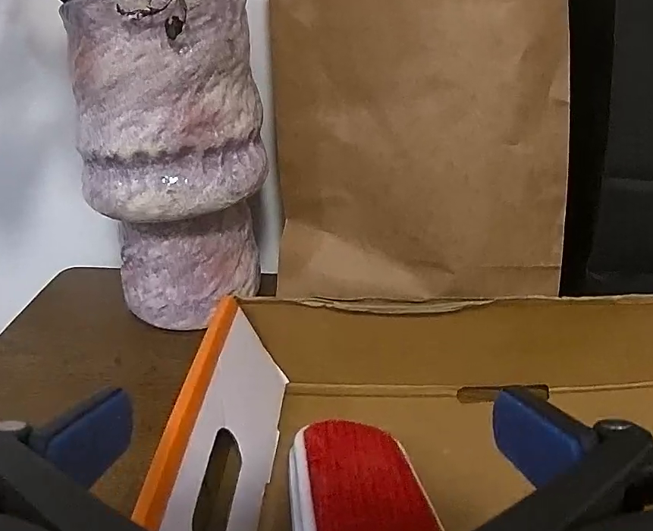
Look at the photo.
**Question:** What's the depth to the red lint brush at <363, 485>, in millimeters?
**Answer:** Approximately 220 mm

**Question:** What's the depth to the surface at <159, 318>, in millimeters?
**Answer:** Approximately 410 mm

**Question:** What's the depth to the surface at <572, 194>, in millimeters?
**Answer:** Approximately 371 mm

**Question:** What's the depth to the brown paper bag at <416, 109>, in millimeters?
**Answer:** Approximately 361 mm

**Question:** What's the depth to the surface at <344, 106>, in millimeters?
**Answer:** Approximately 378 mm

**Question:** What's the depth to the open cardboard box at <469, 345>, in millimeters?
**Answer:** Approximately 326 mm

